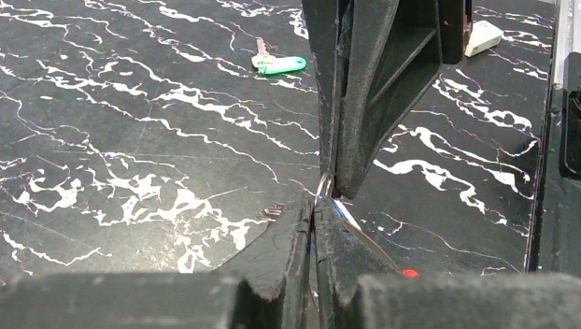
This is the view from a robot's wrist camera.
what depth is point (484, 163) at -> approximately 13.2 inches
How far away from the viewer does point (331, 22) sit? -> approximately 5.7 inches
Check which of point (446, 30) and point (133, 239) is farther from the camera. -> point (133, 239)
